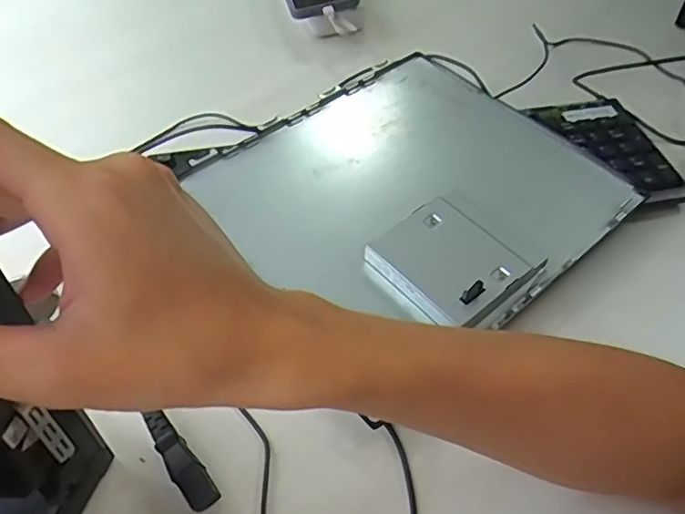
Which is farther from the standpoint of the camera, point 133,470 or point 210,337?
point 133,470

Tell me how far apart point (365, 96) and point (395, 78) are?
0.044 m

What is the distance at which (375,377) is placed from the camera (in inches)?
8.97

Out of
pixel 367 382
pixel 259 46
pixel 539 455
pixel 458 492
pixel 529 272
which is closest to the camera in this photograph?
pixel 367 382

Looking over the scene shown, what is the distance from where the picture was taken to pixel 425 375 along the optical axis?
0.779ft

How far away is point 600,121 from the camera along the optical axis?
54.6 centimetres

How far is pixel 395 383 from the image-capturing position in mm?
232

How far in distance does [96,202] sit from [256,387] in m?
0.084

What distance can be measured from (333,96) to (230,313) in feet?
1.279

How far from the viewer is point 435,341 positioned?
252 mm

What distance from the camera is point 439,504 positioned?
324 millimetres

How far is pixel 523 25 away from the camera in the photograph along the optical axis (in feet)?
2.143

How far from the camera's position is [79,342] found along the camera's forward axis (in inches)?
7.32

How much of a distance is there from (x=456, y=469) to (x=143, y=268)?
0.728 feet

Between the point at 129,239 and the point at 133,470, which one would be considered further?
the point at 133,470

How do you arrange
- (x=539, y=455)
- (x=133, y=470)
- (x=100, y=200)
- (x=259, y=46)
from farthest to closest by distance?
1. (x=259, y=46)
2. (x=133, y=470)
3. (x=539, y=455)
4. (x=100, y=200)

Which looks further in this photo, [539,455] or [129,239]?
[539,455]

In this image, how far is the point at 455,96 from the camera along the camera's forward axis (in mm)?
557

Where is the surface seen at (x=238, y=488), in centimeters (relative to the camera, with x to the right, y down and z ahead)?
(-6.1, 13.5, 34.5)

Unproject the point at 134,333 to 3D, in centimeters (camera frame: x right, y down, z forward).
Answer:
(-6.6, 2.4, 18.9)

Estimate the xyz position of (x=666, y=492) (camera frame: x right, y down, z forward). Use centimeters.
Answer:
(15.6, 11.3, 28.4)

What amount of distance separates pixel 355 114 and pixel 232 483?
33.3cm

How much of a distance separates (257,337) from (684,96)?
1.726ft
